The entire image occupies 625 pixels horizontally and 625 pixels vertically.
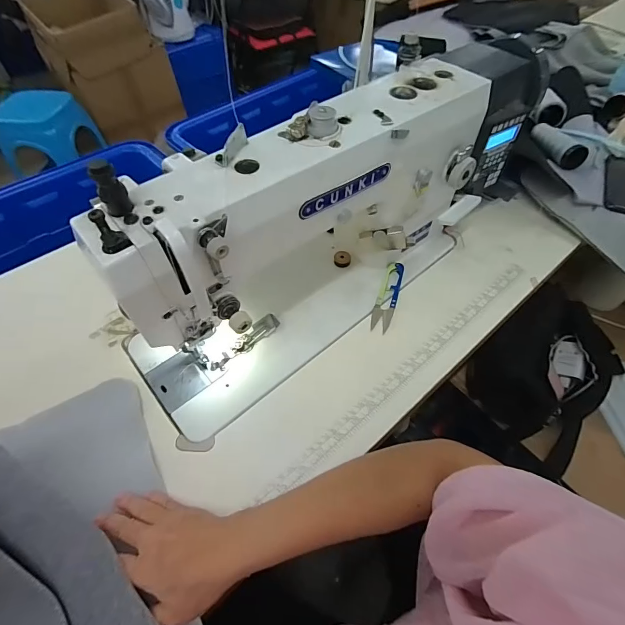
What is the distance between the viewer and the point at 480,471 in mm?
261

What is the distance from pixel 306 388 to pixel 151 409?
0.175m

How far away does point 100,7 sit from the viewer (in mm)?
1620

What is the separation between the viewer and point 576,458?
0.578 metres

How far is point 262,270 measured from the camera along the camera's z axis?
0.517 m

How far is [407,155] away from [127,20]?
172.4 cm

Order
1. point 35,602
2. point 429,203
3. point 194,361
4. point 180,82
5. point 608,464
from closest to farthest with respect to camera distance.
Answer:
1. point 35,602
2. point 194,361
3. point 429,203
4. point 608,464
5. point 180,82

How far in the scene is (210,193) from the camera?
11.42 inches

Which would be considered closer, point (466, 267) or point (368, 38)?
point (466, 267)

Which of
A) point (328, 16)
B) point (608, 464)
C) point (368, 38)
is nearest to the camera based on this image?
point (608, 464)

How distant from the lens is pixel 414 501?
0.285 metres

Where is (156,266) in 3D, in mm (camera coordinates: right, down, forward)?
(-117, -34, 271)

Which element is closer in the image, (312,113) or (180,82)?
(312,113)

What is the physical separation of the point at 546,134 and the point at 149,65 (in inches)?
68.09

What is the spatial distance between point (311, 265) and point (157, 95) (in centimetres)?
172.9

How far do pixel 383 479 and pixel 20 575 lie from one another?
30.1 cm

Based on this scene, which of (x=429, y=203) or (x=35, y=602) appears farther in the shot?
(x=429, y=203)

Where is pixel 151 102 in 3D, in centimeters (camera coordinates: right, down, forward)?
(-77.6, -101.6, 175.2)

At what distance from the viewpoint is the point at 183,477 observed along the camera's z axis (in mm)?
370

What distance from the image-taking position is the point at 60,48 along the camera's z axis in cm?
139.7

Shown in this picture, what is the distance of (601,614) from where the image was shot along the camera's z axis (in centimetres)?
14.7

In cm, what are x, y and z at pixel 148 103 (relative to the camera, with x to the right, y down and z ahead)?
(-79.2, -100.8, 174.5)

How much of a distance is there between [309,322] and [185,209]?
0.241m
